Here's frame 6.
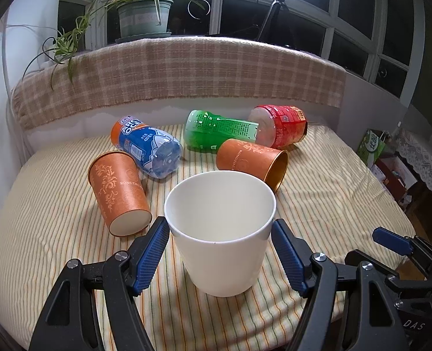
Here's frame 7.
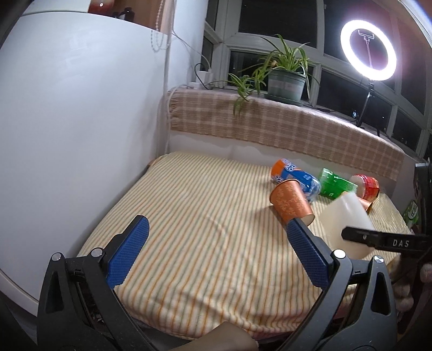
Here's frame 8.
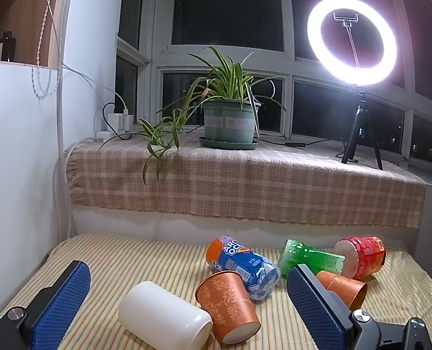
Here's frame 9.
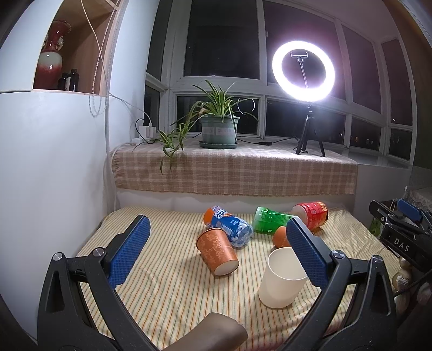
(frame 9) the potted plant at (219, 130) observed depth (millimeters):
572
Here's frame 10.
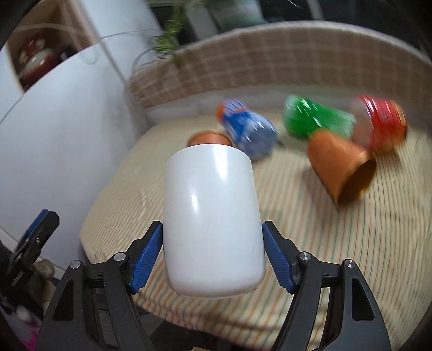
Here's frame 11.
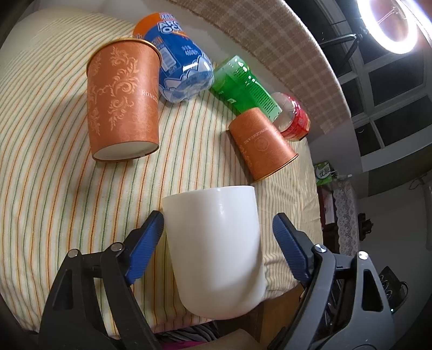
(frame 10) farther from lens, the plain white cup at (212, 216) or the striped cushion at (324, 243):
striped cushion
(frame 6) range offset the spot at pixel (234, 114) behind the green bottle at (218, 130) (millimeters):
131
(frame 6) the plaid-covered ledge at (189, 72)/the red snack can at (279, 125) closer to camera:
red snack can
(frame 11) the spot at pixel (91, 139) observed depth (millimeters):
86
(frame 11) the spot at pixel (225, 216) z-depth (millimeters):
97
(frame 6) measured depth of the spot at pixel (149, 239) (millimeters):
88
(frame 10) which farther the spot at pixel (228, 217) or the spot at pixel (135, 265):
spot at pixel (228, 217)
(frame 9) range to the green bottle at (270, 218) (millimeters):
406
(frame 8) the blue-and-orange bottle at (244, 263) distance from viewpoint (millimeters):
346
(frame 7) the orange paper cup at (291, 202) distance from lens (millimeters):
270
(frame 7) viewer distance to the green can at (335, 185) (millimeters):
348
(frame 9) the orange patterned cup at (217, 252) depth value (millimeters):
284
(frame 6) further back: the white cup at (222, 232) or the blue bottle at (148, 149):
blue bottle
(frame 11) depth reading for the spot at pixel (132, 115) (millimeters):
91
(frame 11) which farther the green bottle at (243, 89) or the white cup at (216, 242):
green bottle
